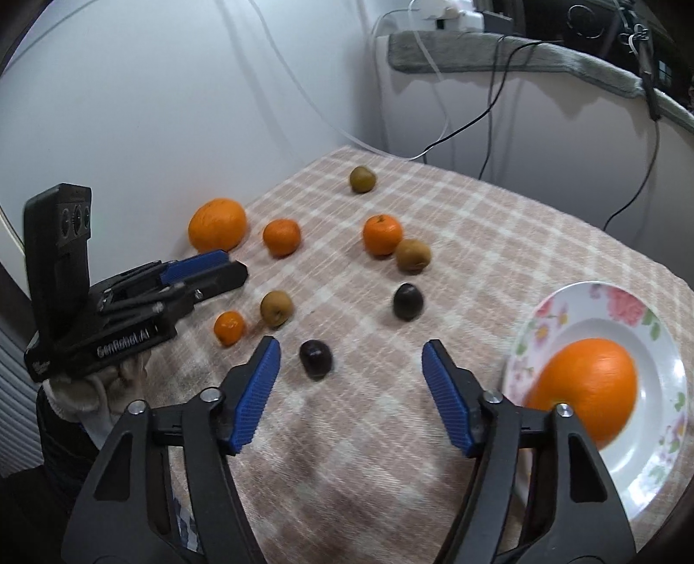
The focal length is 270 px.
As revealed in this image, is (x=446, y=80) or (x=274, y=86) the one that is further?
(x=446, y=80)

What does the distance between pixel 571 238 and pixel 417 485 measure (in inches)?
10.47

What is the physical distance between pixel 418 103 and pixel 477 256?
1.172 feet

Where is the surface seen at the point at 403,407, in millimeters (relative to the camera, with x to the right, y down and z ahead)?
(35, 78, 150)

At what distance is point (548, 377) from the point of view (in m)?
0.093

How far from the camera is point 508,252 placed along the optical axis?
211mm

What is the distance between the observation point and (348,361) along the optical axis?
17.9cm

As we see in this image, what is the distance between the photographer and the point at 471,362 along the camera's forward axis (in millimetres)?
160

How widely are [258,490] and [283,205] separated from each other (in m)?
0.312

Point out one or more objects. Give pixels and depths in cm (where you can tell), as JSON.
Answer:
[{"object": "flowered plate", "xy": [652, 474]}, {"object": "dark plum", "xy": [316, 359], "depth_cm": 16.6}]

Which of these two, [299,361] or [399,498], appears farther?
[299,361]

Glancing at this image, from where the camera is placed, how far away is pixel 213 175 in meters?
0.304

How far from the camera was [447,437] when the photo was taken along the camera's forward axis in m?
0.131

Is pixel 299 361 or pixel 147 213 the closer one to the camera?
pixel 299 361

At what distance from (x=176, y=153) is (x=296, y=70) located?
21.5cm

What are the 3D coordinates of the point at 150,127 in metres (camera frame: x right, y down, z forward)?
(-0.229, -0.176, 0.208)

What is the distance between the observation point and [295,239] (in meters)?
0.256

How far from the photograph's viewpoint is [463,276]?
0.674ft
